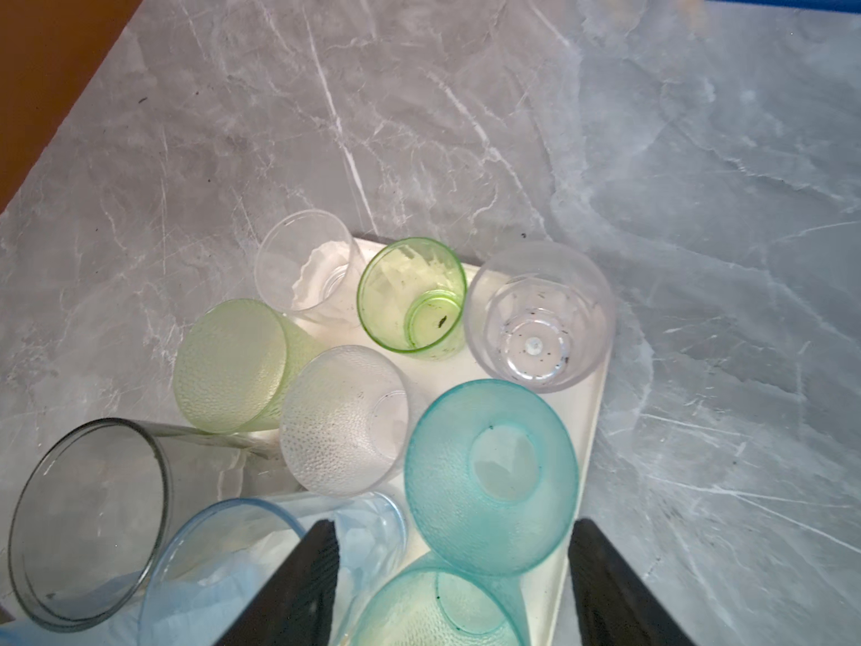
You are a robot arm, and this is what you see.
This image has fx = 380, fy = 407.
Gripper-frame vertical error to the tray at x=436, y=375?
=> 3.3 in down.
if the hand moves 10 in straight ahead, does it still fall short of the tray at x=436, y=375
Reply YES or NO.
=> NO.
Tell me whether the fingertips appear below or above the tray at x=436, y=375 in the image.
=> Below.
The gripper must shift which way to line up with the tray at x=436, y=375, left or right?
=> Left.
